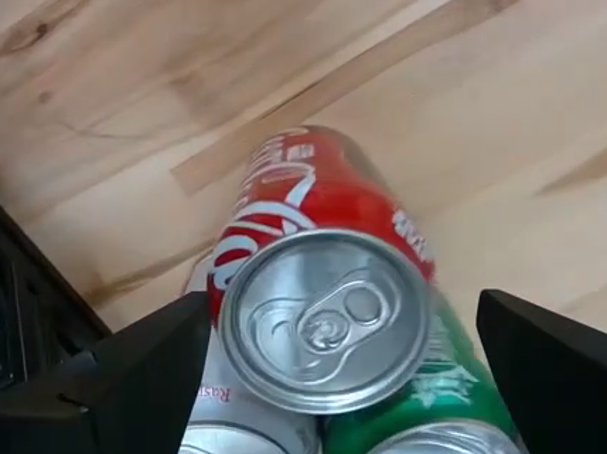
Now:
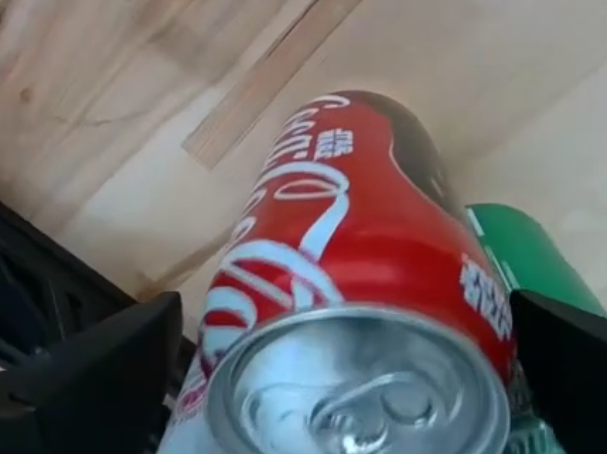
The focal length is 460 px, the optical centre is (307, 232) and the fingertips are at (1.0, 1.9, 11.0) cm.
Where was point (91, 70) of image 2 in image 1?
[111, 92]
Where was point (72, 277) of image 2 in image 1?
[33, 266]
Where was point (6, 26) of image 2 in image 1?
[47, 39]
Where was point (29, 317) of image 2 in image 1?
out of view
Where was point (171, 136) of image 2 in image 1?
[163, 162]
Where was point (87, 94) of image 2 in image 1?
[101, 110]
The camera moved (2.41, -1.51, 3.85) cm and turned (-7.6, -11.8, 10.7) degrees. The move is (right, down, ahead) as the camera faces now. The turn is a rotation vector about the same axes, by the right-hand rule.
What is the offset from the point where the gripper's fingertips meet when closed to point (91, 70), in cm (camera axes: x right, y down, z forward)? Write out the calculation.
Same point in image 1: (111, 92)
Lens distortion: small
Without the rotation = (111, 92) rotated by (7.6, 11.8, -10.7) degrees = (182, 65)
Disparity in x = 182 - 91 = 91 px
Pixels from centre = 182 - 307 = -125 px
Depth = (focal length × move right - pixels from centre × move ahead) / disparity = (460 × 2.41 - (-125) × 3.85) / 91 = (1108.6 - (-481.25)) / 91 = 1589.85 / 91 = 17.5 cm
Right of the camera ≈ -8.3 cm
Down from the camera ≈ -6.3 cm
Offset = (right, down, depth) - fingertips = (-8.3, -6.3, 17.5) - (1.0, 1.9, 11.0) = (-9.3, -8.2, 6.5) cm
Between the fingers? no
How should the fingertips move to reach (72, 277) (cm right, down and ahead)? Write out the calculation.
Same point in image 1: (33, 266)
Lens distortion: small
Without the rotation = (33, 266) rotated by (7.6, 11.8, -10.7) degrees = (154, 242)
Disparity in x = 154 - 72 = 82 px
Pixels from centre = 154 - 307 = -153 px
Depth = (focal length × move right - pixels from centre × move ahead) / disparity = (460 × 2.41 - (-153) × 3.85) / 82 = (1108.6 - (-589.05)) / 82 = 1697.65 / 82 = 20.7 cm
Right of the camera = (x - centre x) × depth / focal length = (72 - 307) × 20.7 / 460 = -10.6 cm
Down from the camera = (y - centre y) × depth / focal length = (277 - 232) × 20.7 / 460 = 2.0 cm
Offset = (right, down, depth) - fingertips = (-10.6, 2.0, 20.7) - (1.0, 1.9, 11.0) = (-11.6, 0.1, 9.7) cm
Between the fingers? no
